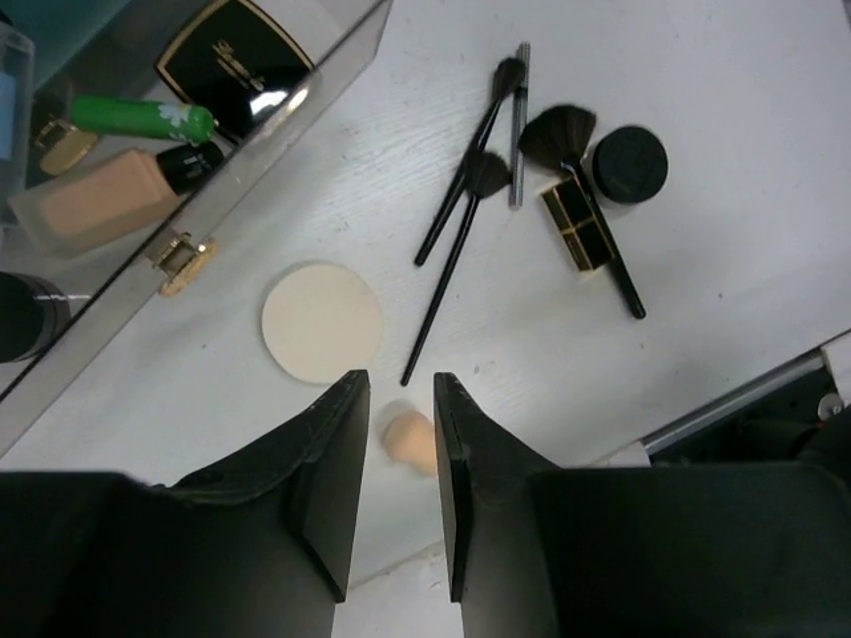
**Is `depth(the black round compact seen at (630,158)) - depth(the tan bottle seen at (81,212))` positive or negative?**
positive

**If a robot mixed up left and right and fetched what it thought was the right one of the black round compact and the tan bottle seen at (81,212) in this image, which would it bring, the black round compact or the tan bottle seen at (81,212)?**
the tan bottle

**If you traced a finger across the picture starting from its right side, would it hit the tan bottle seen at (81,212) after the black round compact?**
yes

**Starting at the camera, which would the arm touch after the shorter straight move, the black round compact or the tan bottle seen at (81,212)?**
the tan bottle

